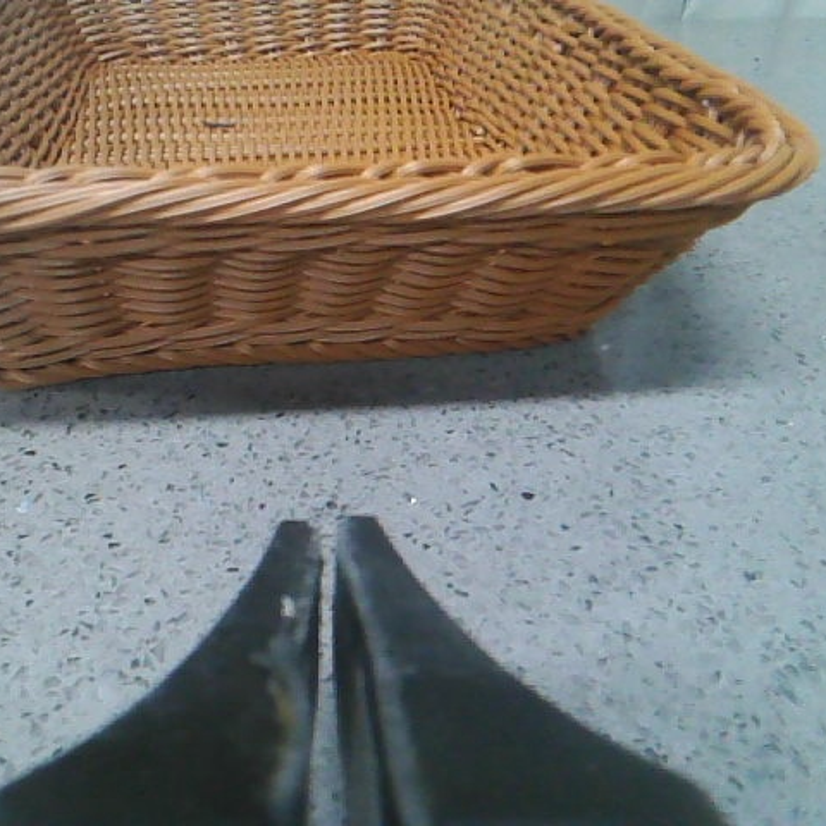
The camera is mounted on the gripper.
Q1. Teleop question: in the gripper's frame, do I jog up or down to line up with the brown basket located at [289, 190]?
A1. Up.

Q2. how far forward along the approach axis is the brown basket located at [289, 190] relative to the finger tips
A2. About 0.076 metres.

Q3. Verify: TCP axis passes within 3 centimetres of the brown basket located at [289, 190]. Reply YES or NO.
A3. NO.

